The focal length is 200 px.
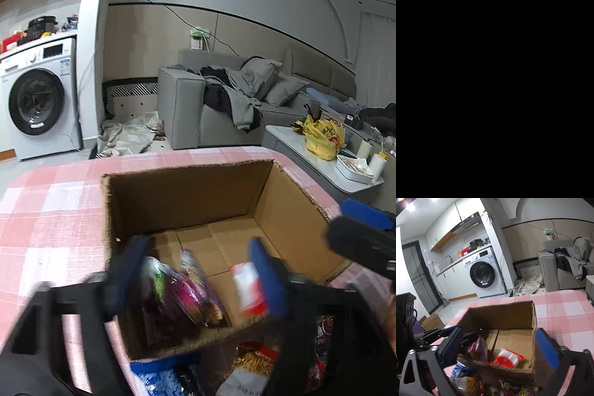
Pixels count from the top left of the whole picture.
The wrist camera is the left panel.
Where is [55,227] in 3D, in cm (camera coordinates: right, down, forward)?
(-25.9, 5.7, 28.6)

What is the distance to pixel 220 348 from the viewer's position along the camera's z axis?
19.5 centimetres

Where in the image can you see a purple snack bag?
[184, 294]

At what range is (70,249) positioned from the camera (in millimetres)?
262

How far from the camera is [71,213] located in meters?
0.317

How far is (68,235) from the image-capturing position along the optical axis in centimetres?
28.0

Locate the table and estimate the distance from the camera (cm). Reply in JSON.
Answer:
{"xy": [44, 217], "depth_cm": 29.5}

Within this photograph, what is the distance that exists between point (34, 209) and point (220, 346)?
415mm

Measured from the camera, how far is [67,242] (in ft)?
0.885

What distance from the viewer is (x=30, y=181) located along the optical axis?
361mm

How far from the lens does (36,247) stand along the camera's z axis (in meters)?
0.246

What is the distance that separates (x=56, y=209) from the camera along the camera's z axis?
0.316 m

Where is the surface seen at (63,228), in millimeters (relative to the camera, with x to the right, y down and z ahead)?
(-238, 57, 288)
